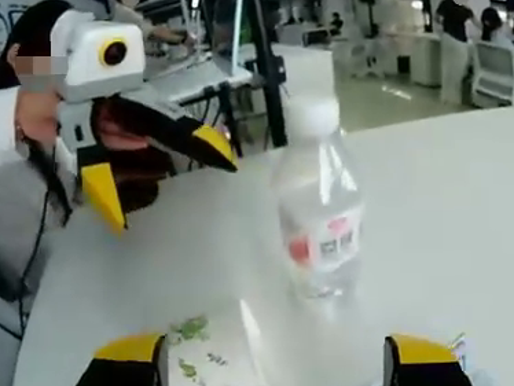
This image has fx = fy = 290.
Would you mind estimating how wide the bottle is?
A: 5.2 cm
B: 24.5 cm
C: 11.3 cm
A
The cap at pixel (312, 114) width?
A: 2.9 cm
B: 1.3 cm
A
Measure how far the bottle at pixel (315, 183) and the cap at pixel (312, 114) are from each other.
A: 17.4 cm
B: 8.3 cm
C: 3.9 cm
C
